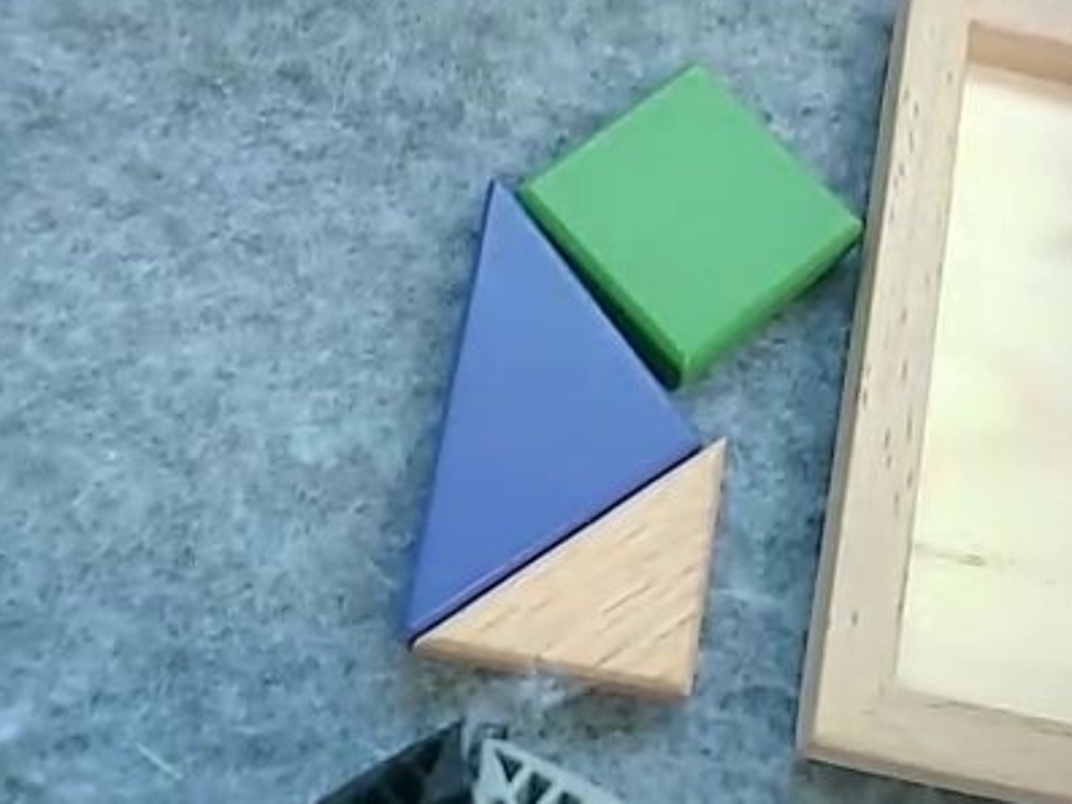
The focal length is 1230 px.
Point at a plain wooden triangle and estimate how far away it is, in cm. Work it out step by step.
Pixel: (602, 607)
Endpoints: (566, 542), (669, 698)
Size in the image = √((669 − 566)² + (698 − 542)²) = 187 px
Actual size ≈ 2.2 cm
Depth = focal length × actual size / size in the image = 1230 × 2.2 / 187 = 14.5 cm
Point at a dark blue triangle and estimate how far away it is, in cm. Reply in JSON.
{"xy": [548, 415], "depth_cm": 15.2}
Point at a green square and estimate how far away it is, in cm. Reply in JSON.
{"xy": [688, 217], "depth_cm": 16.0}
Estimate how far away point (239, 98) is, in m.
0.17
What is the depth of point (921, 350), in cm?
16.3
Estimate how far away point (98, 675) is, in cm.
14.2
